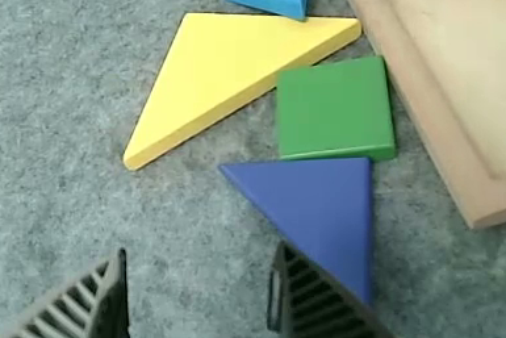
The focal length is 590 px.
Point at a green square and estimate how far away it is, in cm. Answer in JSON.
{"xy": [334, 113], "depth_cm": 17.8}
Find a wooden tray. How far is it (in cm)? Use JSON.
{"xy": [498, 53], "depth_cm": 17.4}
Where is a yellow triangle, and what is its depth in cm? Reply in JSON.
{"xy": [224, 61], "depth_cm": 20.4}
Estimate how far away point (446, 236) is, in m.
0.159
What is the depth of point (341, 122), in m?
0.176
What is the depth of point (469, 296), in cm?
15.1
